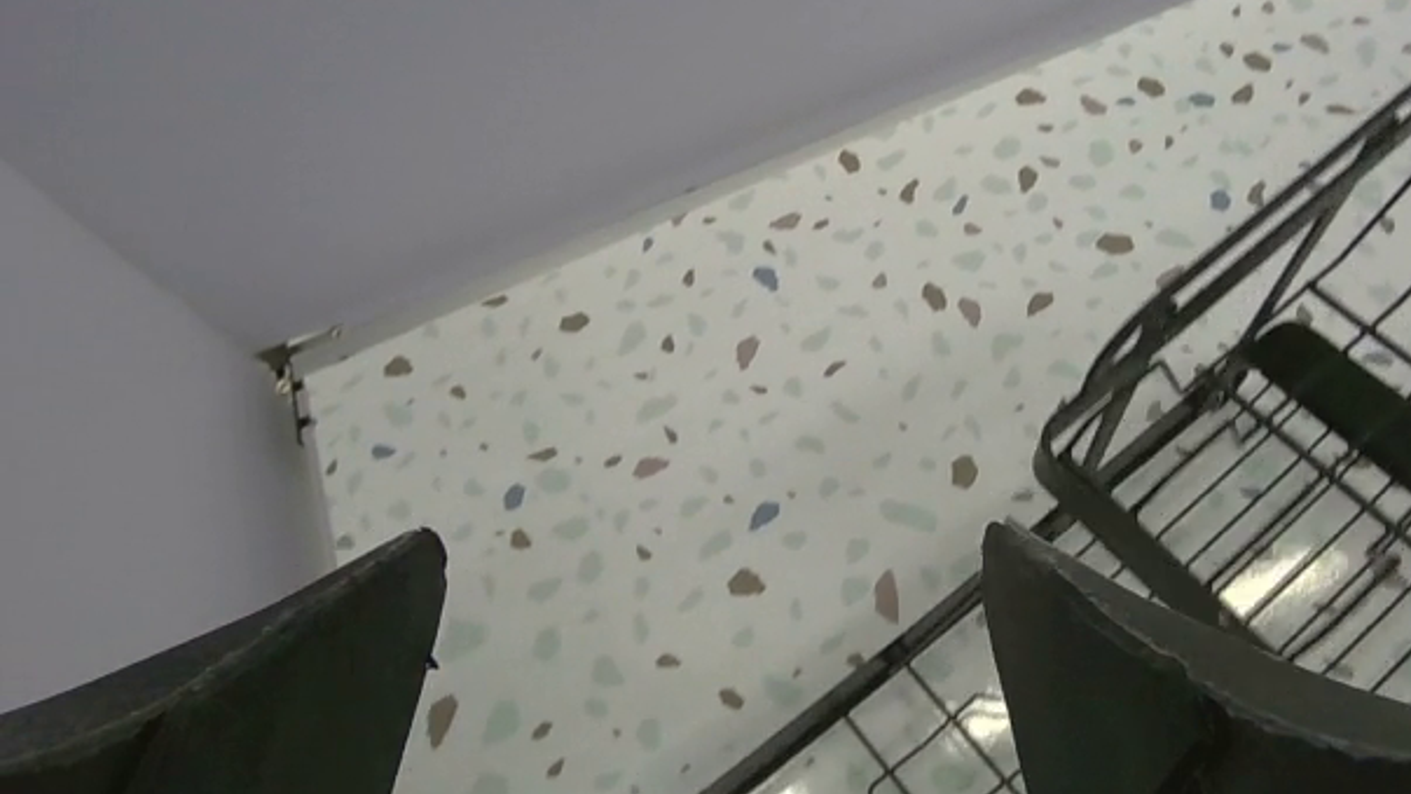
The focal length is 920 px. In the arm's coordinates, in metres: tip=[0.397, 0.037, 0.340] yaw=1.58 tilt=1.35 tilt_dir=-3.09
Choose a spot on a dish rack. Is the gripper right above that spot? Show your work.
Dish rack: pixel (1271, 457)
Where the gripper would land: (861, 763)
Offset right in the picture ≈ 0.219 m
Offset up in the picture ≈ 0.141 m
Picture right, in the arm's axes = (cos(yaw), sin(yaw)) = (cos(1.58), sin(1.58)) = (-0.009, 1.000)
Picture up, in the arm's axes = (-sin(yaw), cos(yaw)) = (-1.000, -0.009)
Move = offset right × picture right + offset up × picture up = 0.219 × (-0.009, 1.000) + 0.141 × (-1.000, -0.009) = (-0.143, 0.218) m
New position = tip + move = (0.397, 0.037) + (-0.143, 0.218) = (0.254, 0.255) m
Length of the move = √((-0.143)² + 0.218²) = 0.261 m
Lined up (within 0.02 m)? 0.261 ≥ 0.02, so no
